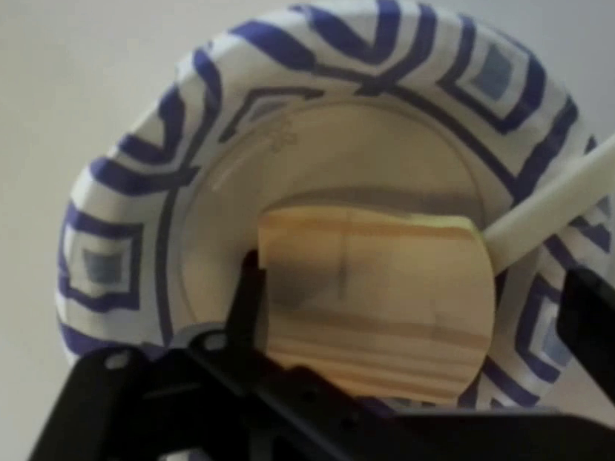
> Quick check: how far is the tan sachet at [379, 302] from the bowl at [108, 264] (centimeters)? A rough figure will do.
roughly 8 centimeters
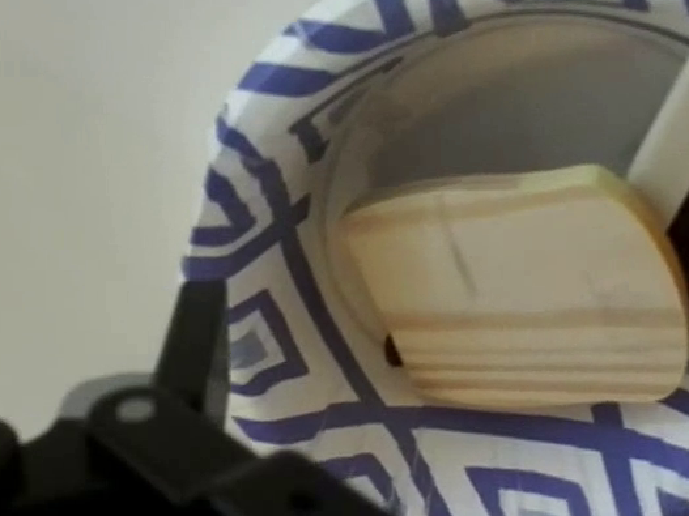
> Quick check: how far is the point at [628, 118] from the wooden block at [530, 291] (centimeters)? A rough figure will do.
roughly 4 centimeters
